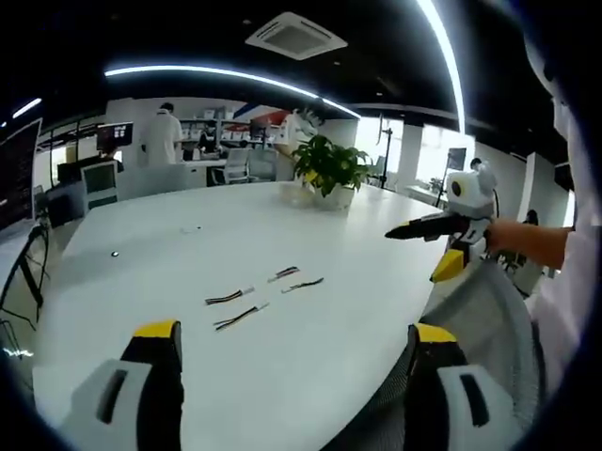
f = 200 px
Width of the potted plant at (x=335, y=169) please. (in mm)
roughly 302 mm
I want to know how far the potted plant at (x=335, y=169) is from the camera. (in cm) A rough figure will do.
roughly 79 cm
